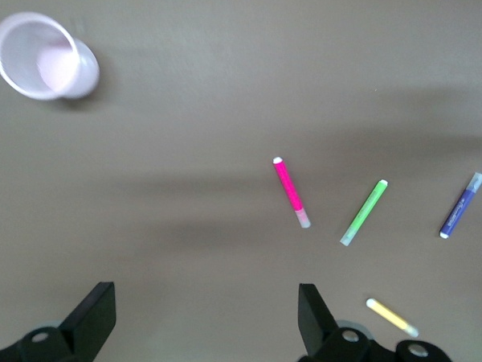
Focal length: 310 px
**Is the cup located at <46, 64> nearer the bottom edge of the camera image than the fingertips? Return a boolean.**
False.

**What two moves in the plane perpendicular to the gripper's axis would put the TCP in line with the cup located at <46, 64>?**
Left: 23.7 cm and up: 18.6 cm.

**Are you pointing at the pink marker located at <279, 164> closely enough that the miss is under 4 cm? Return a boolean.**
False

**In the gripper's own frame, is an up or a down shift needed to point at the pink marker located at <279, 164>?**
Up.

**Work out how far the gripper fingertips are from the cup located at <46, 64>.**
Approx. 40.9 cm.

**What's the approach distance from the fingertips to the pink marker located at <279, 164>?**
Approx. 32.1 cm.

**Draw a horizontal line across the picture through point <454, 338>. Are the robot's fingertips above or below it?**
Above.

